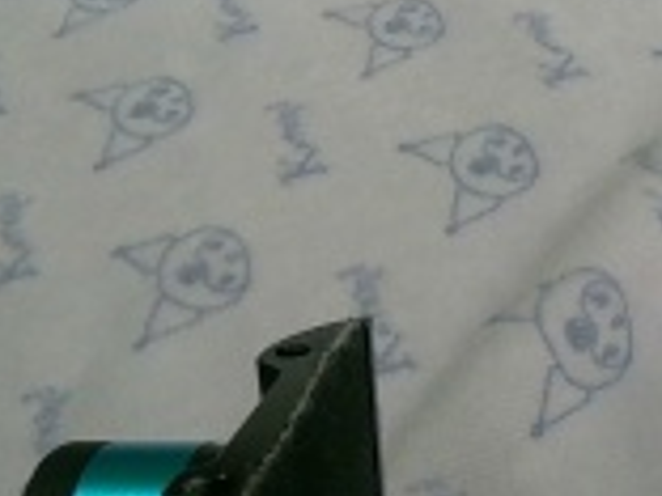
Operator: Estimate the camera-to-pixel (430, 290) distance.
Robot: 169 millimeters
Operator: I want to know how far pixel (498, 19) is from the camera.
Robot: 215 millimeters
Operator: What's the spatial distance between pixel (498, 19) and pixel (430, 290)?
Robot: 79 millimeters
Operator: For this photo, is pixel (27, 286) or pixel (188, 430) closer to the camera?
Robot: Pixel (188, 430)
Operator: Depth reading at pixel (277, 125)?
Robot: 209 millimeters
